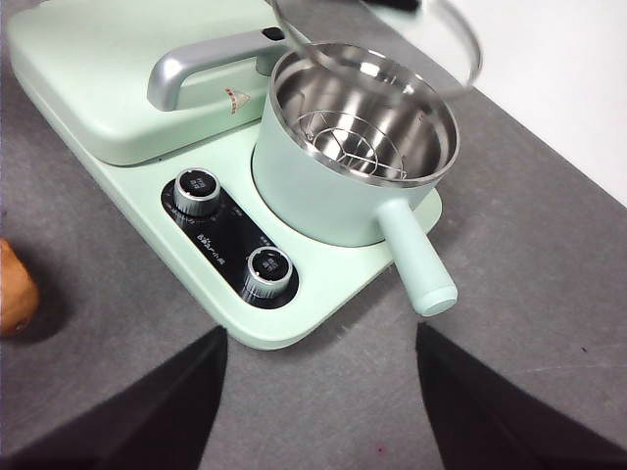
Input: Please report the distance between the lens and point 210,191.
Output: 33.5 cm
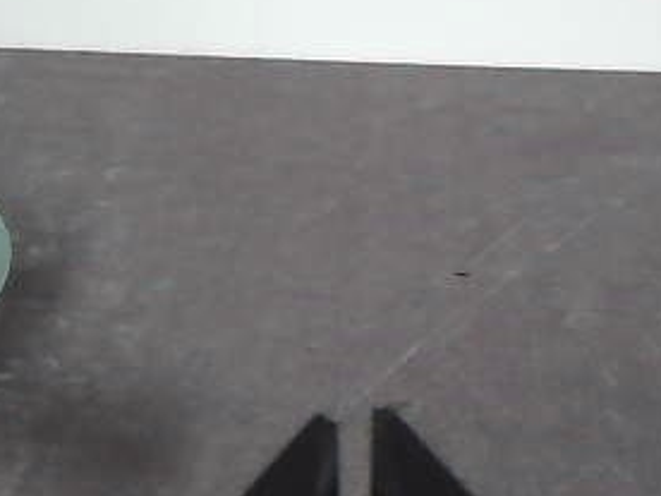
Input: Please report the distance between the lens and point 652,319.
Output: 44.8 cm
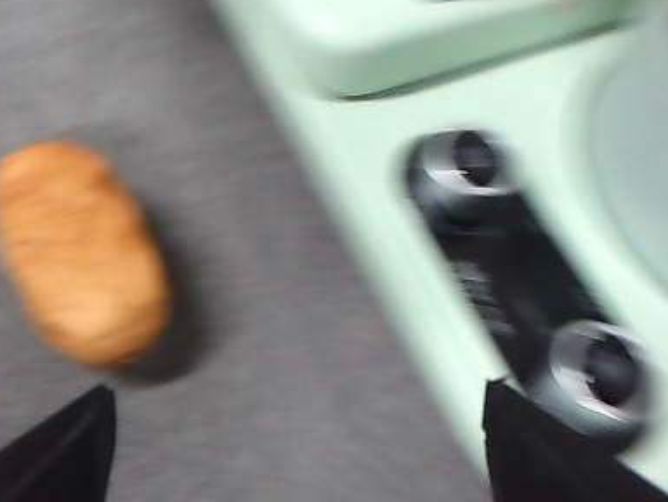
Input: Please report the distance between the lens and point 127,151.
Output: 35.4 cm
